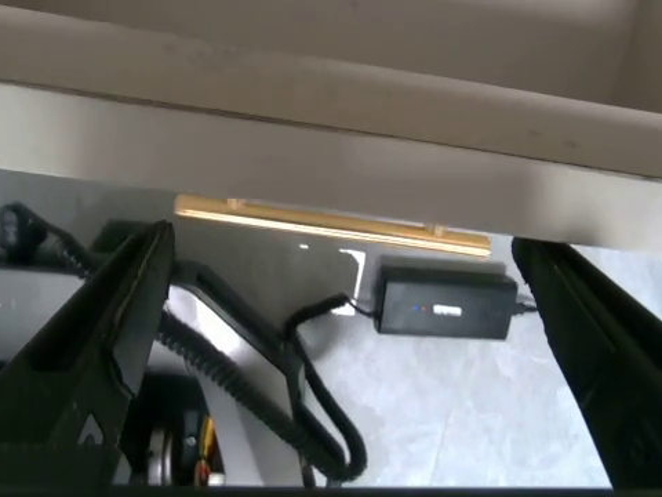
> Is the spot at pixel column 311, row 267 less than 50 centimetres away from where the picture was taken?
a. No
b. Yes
a
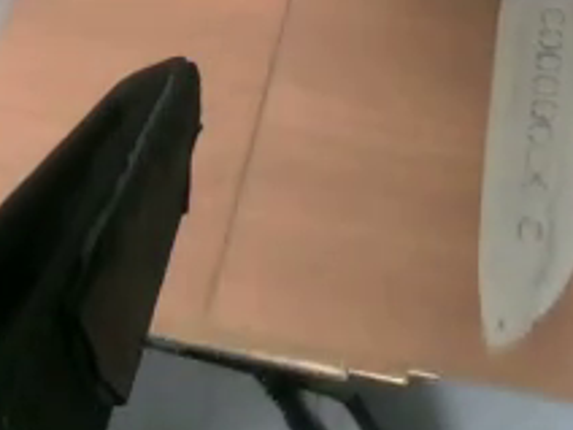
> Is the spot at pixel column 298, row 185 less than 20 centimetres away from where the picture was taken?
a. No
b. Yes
a
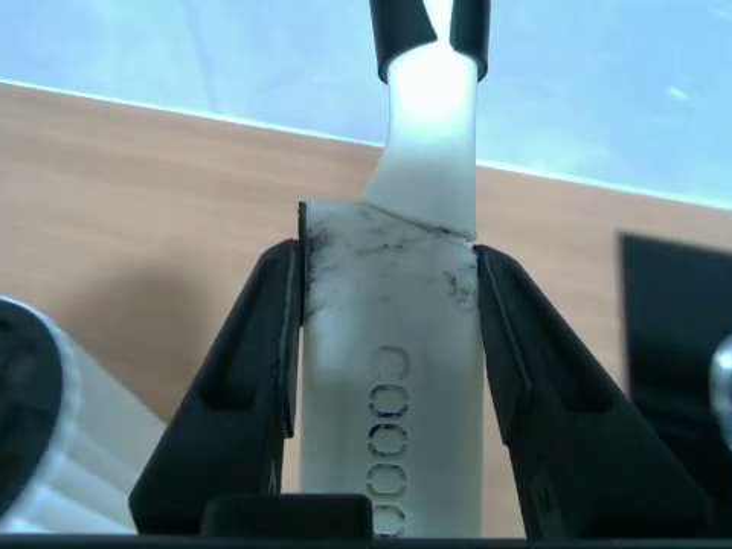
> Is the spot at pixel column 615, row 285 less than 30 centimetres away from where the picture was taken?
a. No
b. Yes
a
